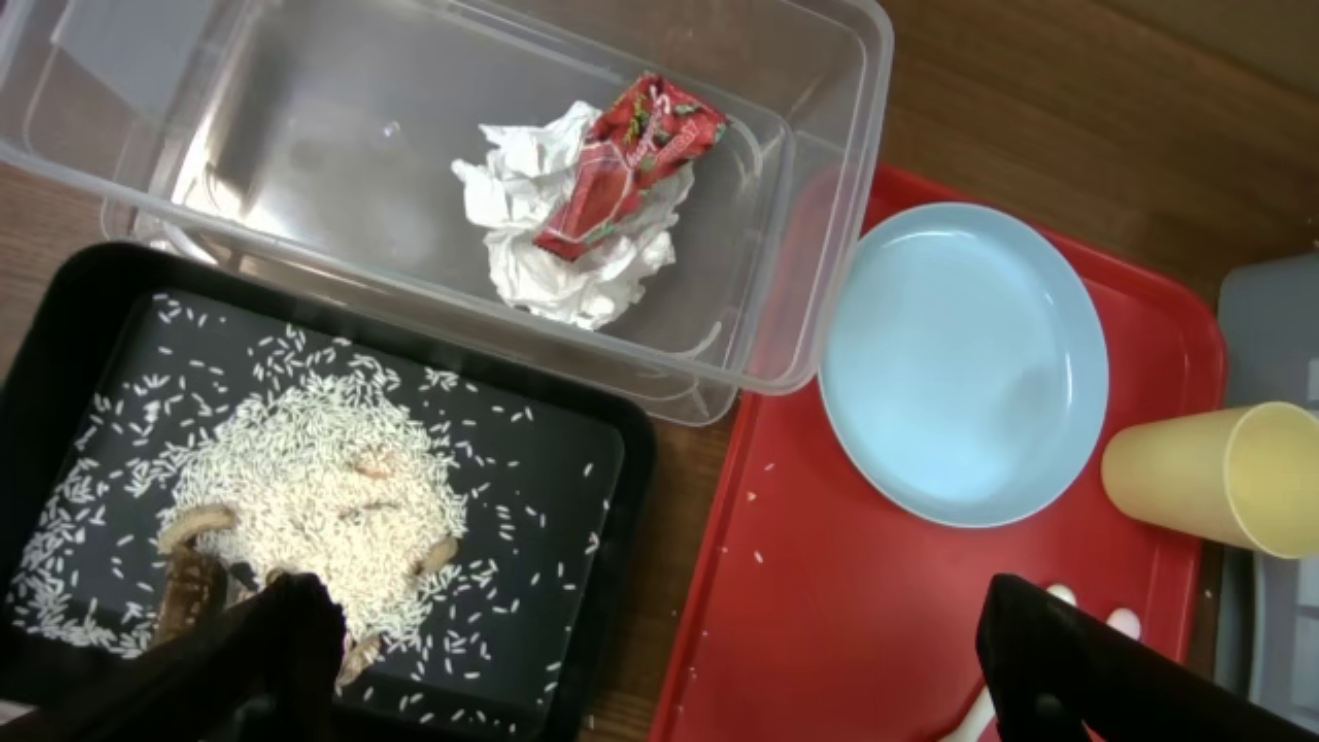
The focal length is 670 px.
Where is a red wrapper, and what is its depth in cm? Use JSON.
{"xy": [662, 126], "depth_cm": 35.4}
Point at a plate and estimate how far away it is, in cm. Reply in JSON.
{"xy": [963, 369], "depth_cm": 39.4}
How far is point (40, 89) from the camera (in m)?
0.252
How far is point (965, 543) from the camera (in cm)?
38.2
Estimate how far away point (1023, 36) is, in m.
0.440
